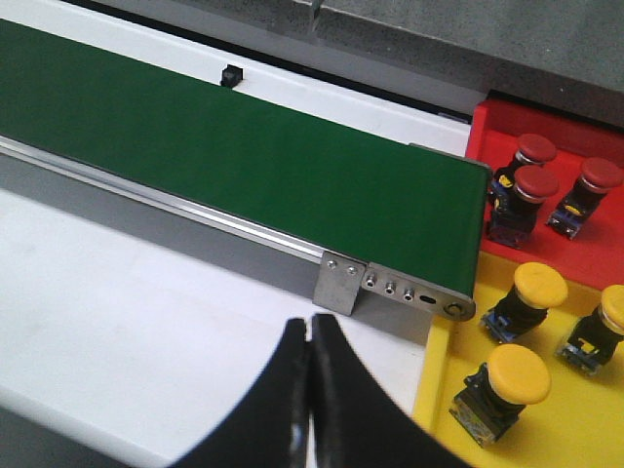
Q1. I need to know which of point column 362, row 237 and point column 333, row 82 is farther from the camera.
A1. Between point column 362, row 237 and point column 333, row 82, the one lying at greater depth is point column 333, row 82.

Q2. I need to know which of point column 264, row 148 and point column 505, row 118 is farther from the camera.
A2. Between point column 264, row 148 and point column 505, row 118, the one lying at greater depth is point column 505, row 118.

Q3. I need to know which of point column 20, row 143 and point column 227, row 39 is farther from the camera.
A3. Between point column 20, row 143 and point column 227, row 39, the one lying at greater depth is point column 227, row 39.

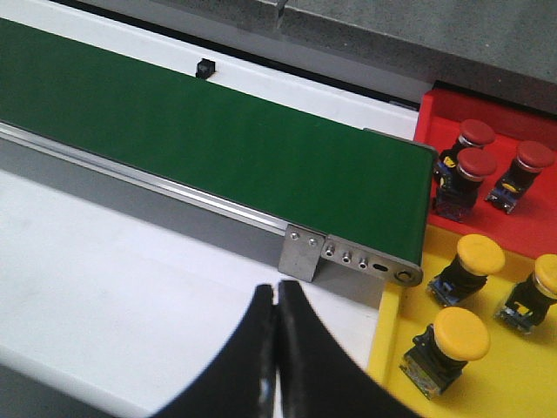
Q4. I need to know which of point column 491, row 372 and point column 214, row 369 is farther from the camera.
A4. Between point column 491, row 372 and point column 214, row 369, the one lying at greater depth is point column 491, row 372.

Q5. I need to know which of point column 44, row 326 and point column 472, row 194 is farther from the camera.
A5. Between point column 44, row 326 and point column 472, row 194, the one lying at greater depth is point column 472, row 194.

